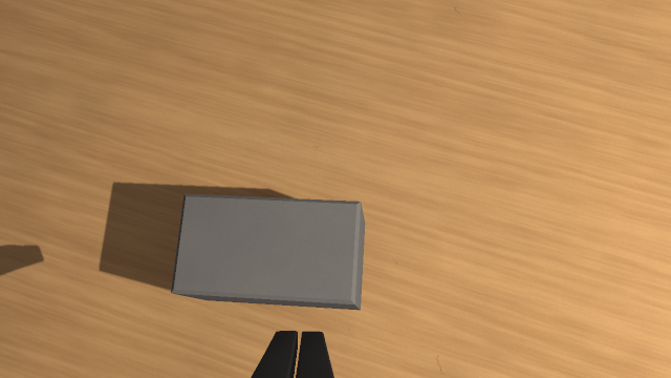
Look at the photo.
please estimate depth for the block located at (x=271, y=251)
Give it in cm. Digits only.
Answer: 22.1
The surface at (x=64, y=360) — depth? Give it in cm. Digits only.
Answer: 26.5
Does the surface at (x=18, y=295) lie beyond 20cm of the camera?
Answer: Yes
